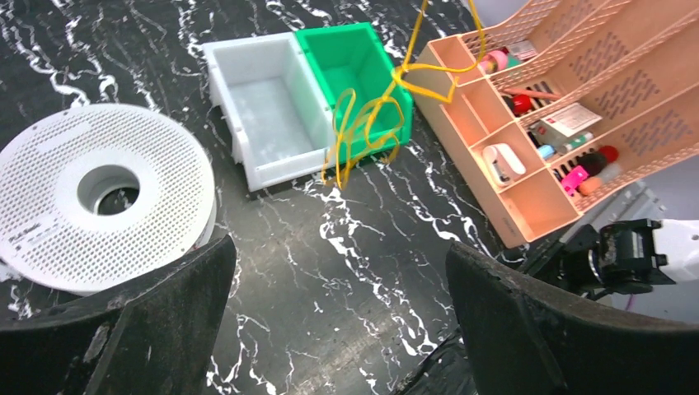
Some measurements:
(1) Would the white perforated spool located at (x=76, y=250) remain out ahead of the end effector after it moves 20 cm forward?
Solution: no
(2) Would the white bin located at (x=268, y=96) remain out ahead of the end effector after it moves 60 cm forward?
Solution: no
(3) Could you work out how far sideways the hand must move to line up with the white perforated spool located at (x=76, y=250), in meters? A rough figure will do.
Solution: left: 0.24 m
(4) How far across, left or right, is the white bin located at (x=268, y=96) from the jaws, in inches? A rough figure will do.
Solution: left: 4 in
